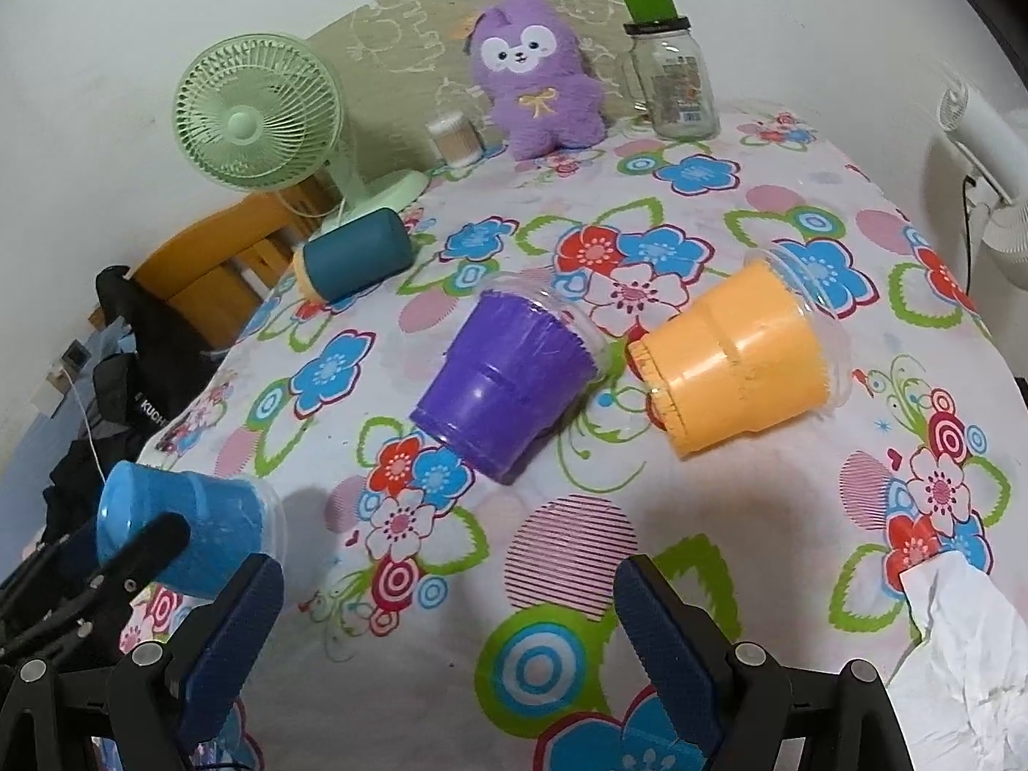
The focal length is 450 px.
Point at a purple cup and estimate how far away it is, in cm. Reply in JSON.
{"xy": [526, 353], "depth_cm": 18.5}
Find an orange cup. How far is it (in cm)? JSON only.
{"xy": [758, 353], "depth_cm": 13.3}
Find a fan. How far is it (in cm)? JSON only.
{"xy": [257, 105], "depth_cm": 36.2}
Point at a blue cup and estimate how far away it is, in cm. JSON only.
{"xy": [237, 518], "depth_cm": 18.9}
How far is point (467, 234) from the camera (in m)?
0.398
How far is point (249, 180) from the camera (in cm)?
45.6
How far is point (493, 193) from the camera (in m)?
0.441
